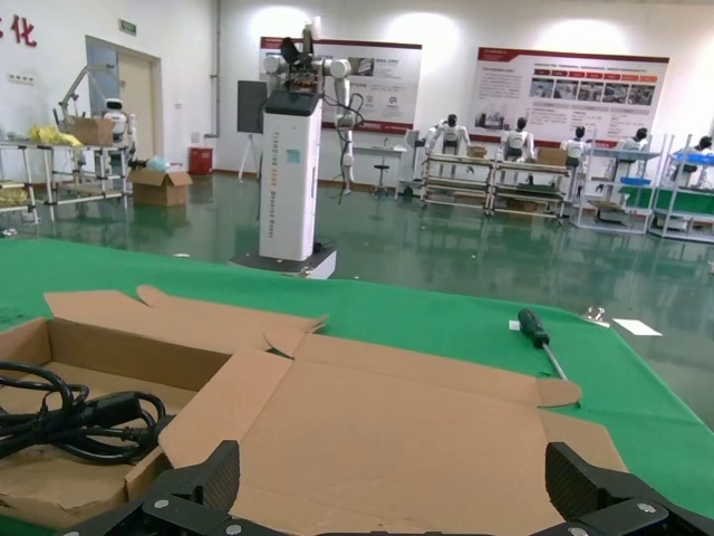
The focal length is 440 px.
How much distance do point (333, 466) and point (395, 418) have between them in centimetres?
9.1

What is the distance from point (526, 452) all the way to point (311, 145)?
2.286 m

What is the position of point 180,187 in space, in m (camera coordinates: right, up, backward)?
(-2.186, 1.020, -5.313)

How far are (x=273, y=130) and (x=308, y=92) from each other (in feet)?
1.021

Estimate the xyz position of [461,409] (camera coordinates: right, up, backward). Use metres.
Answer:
(0.101, -0.137, -0.432)

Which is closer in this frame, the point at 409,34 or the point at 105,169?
the point at 105,169

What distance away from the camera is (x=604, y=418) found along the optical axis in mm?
484

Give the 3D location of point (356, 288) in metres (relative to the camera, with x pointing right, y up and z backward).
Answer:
(-0.006, -0.033, -0.811)

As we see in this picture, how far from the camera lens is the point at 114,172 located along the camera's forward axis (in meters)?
5.053

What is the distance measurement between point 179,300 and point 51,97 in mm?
5518

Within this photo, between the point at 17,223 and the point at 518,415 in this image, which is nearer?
the point at 518,415

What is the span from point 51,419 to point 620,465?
0.473 m

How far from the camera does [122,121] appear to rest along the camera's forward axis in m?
4.877

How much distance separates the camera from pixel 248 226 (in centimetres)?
451.0

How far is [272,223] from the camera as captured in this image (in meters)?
2.555

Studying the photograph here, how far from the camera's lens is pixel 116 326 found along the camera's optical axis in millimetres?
481

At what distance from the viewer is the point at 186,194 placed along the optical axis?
560.2 centimetres

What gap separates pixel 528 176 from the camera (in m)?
5.826

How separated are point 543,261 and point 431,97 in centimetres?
333.3

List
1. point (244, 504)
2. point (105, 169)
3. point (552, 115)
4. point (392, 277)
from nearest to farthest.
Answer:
1. point (244, 504)
2. point (392, 277)
3. point (105, 169)
4. point (552, 115)

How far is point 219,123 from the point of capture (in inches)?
272.91

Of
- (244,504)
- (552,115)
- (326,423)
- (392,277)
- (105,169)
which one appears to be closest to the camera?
(244,504)

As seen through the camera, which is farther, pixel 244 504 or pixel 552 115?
pixel 552 115
